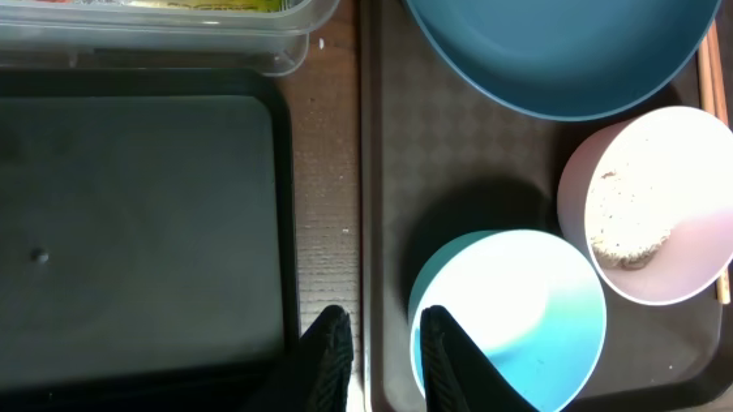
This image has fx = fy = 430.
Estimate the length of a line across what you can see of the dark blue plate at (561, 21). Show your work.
Actual size ≈ 16.0 cm
Opposite edges: (423, 31), (706, 31)
Size in the image = 706 - 423 = 283 px
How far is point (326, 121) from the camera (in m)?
0.25
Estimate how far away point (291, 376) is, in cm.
6.2
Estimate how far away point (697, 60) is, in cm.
29.6
